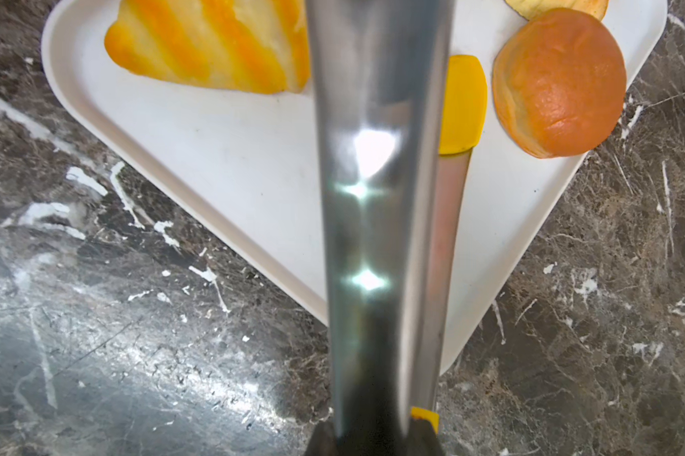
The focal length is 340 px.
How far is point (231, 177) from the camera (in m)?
0.19
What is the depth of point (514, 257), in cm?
24.7
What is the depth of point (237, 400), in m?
0.19
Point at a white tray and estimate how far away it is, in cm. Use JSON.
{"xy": [222, 148], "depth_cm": 18.4}
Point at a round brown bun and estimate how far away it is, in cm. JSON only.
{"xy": [559, 65], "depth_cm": 21.6}
